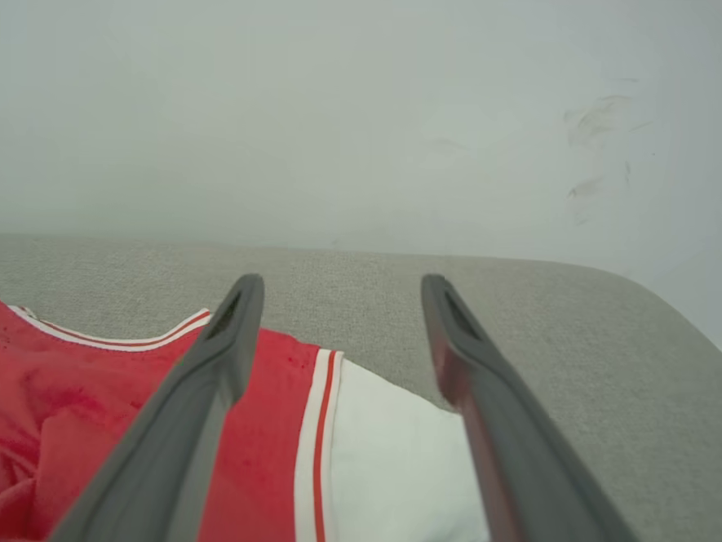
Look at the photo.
<question>Distance of the surface at <83, 157> relative to the surface at <341, 347>, in centimetres? Roughly is fine.</question>
<answer>approx. 50 centimetres</answer>
<question>Would the surface at <83, 157> be farther from the viewpoint than the surface at <174, 305>?</question>
<answer>yes</answer>
<question>What's the 3D distance the surface at <651, 40> to the surface at <467, 323>, in centimetres? Roughly is fine.</question>
<answer>approx. 58 centimetres</answer>
<question>Please estimate how far the surface at <174, 305> lies from the surface at <277, 47>. [centimetres] Roughly is fine.</question>
<answer>approx. 35 centimetres</answer>
<question>Is the surface at <205, 438> in excess of 9 centimetres from the lens?</question>
<answer>no</answer>
<question>How far from the camera would you say the surface at <467, 323> is, in centimetres? Roughly is fine.</question>
<answer>approx. 9 centimetres</answer>
